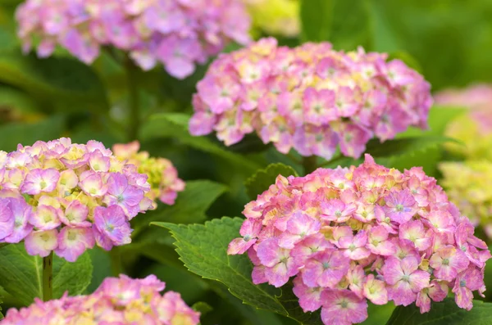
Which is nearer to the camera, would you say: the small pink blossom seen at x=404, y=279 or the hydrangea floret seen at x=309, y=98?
The small pink blossom.
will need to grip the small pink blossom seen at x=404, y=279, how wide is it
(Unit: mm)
About 26 mm.
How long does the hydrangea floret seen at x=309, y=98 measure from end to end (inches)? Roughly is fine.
About 7 in.
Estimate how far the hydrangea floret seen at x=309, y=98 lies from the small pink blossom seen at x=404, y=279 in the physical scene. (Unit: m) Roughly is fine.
About 0.19 m.
